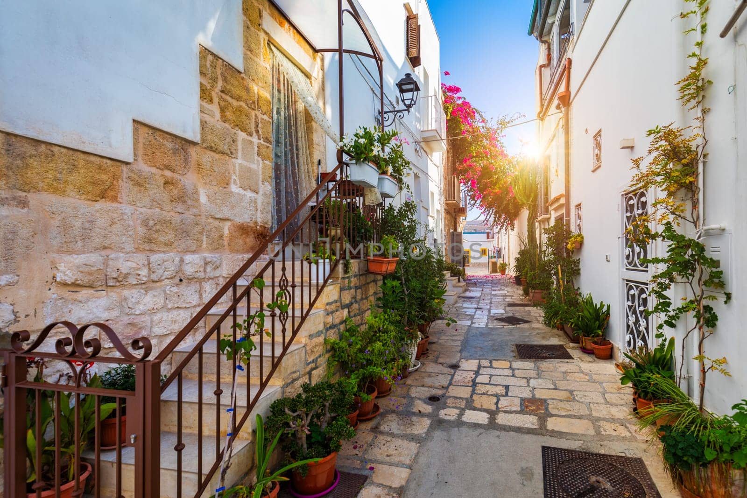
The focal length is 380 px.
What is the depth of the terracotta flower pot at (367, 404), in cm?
333.4
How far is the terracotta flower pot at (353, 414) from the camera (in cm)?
312.9
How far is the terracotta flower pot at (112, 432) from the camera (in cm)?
215.6
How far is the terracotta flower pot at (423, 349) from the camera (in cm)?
523.4
